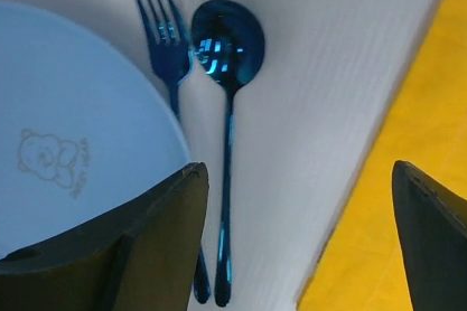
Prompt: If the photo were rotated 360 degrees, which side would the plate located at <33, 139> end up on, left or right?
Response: left

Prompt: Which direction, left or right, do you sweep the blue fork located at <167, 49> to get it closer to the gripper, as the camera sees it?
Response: right

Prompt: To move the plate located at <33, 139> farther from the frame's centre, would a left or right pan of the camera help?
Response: right

